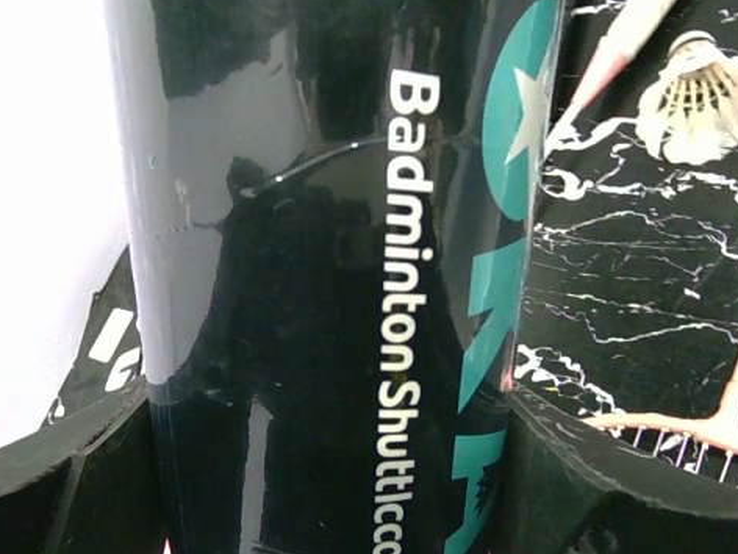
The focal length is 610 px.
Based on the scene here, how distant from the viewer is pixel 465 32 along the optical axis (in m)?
0.072

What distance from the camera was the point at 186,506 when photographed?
0.323 ft

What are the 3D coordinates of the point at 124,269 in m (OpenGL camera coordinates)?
(-0.284, 0.008, -0.692)

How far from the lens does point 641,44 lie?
422mm

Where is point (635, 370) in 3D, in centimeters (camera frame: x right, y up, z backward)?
(14.7, -5.2, -34.1)

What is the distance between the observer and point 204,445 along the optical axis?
0.299 feet

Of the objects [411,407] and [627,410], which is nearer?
[411,407]

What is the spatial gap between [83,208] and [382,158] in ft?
2.278

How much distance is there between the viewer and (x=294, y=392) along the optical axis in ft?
0.273

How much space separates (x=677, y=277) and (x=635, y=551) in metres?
0.318

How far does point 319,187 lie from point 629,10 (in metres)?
0.427

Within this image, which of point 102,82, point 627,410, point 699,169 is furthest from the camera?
point 102,82

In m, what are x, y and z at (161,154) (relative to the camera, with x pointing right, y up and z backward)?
(-0.027, 0.016, -0.078)

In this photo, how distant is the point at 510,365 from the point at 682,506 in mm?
37

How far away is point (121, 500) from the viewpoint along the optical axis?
0.331 feet

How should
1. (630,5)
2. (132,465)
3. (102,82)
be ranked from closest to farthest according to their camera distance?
(132,465)
(630,5)
(102,82)

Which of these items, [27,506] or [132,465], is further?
[132,465]

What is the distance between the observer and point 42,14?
617 millimetres

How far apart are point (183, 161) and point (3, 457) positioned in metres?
0.050

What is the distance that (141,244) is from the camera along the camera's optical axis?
88 millimetres

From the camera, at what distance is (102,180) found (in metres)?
0.696

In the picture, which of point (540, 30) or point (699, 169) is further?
point (699, 169)
